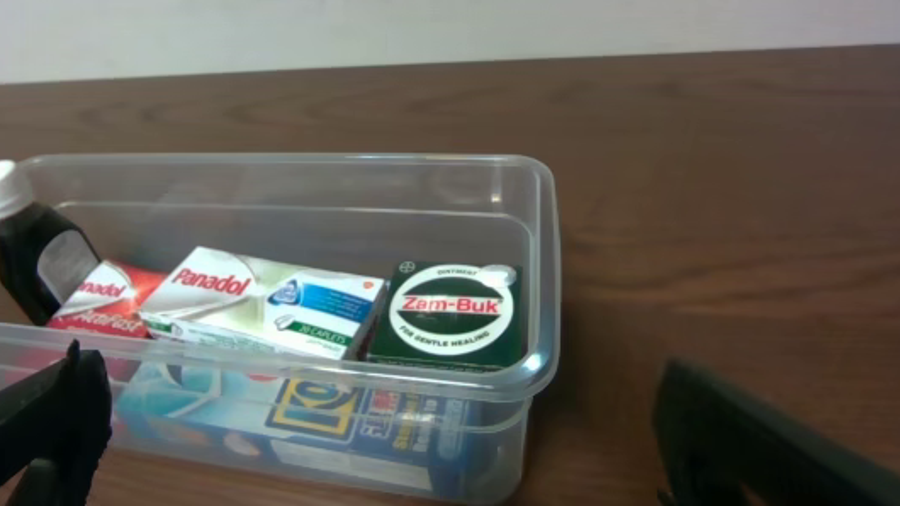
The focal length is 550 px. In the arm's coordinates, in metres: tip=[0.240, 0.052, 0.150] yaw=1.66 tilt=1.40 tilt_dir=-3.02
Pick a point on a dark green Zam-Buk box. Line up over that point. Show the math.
Dark green Zam-Buk box: pixel (450, 326)
Going straight down, the gripper lands: below the picture
Error right in the picture ≈ 0.011 m
Error up in the picture ≈ 0.107 m
Picture right, in the arm's axes = (cos(yaw), sin(yaw)) = (cos(1.66), sin(1.66)) = (-0.089, 0.996)
Picture up, in the arm's axes = (-sin(yaw), cos(yaw)) = (-0.996, -0.089)
Move = error right × picture right + error up × picture up = 0.011 × (-0.089, 0.996) + 0.107 × (-0.996, -0.089) = (-0.108, 0.001) m
Target = tip + move = (0.240, 0.052) + (-0.108, 0.001) = (0.132, 0.053) m
Length of the move = √((-0.108)² + 0.001²) = 0.108 m
Already lined up (within 0.02 m)? 0.108 ≥ 0.02, so no
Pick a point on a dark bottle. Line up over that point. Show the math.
Dark bottle: pixel (43, 252)
Going straight down, the gripper lands: below the picture
Error right in the picture ≈ -0.214 m
Error up in the picture ≈ 0.180 m
Picture right, in the arm's axes = (cos(yaw), sin(yaw)) = (cos(1.66), sin(1.66)) = (-0.089, 0.996)
Picture up, in the arm's axes = (-sin(yaw), cos(yaw)) = (-0.996, -0.089)
Move = error right × picture right + error up × picture up = -0.214 × (-0.089, 0.996) + 0.180 × (-0.996, -0.089) = (-0.160, -0.229) m
Target = tip + move = (0.240, 0.052) + (-0.160, -0.229) = (0.080, -0.177) m
Length of the move = √((-0.160)² + (-0.229)²) = 0.279 m
Already lined up (within 0.02 m)? 0.279 ≥ 0.02, so no
